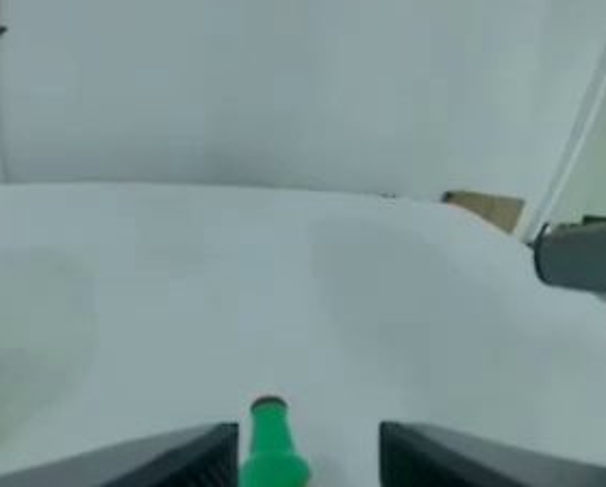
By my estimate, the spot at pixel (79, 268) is 249 mm from the camera.
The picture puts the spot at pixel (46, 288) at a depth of 219 mm.
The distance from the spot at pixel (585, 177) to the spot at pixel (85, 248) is 2997 mm.
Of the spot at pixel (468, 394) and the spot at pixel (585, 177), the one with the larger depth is the spot at pixel (585, 177).
